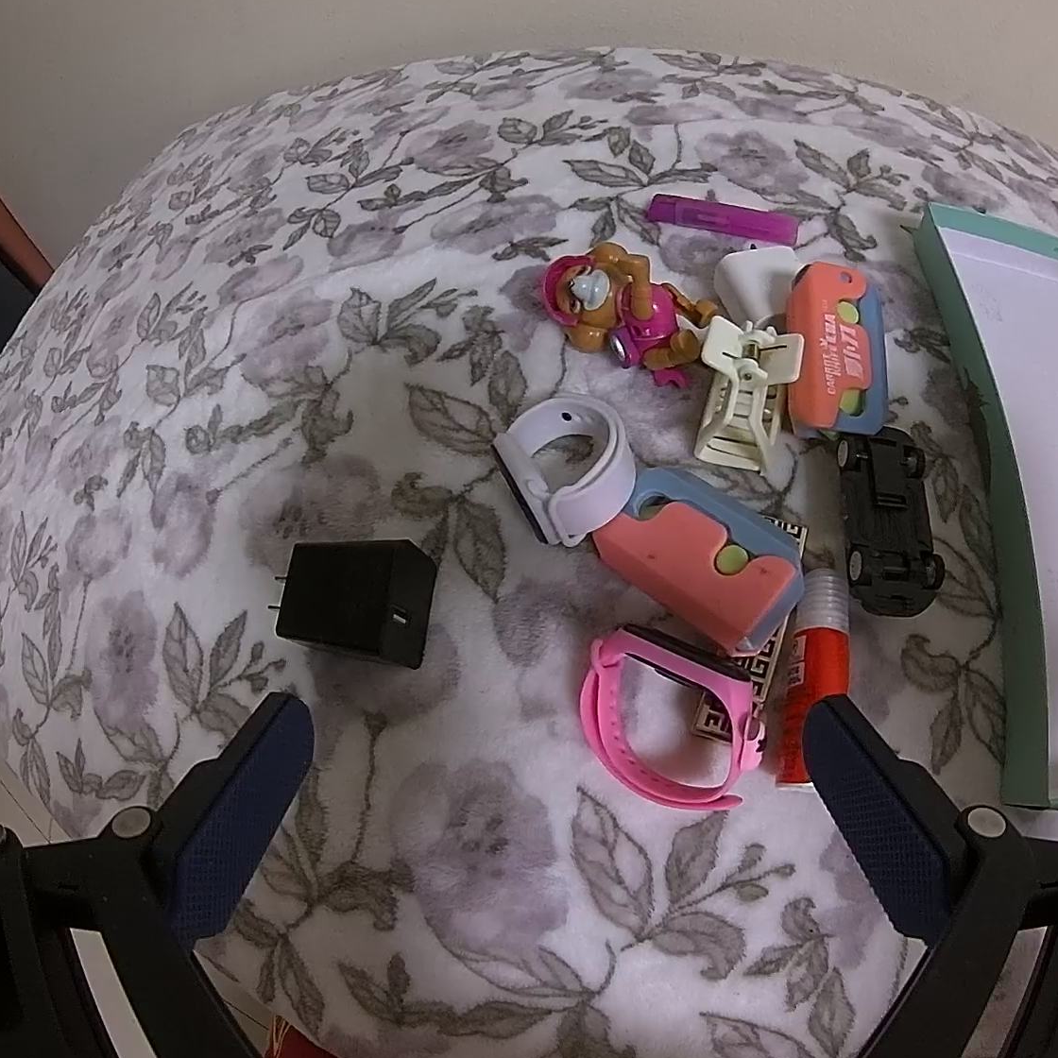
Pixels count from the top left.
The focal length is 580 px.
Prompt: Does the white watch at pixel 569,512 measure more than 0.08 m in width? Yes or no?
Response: no

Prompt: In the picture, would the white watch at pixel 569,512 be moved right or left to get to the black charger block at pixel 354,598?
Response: left

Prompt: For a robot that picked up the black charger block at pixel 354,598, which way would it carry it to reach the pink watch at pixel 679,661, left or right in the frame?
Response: right

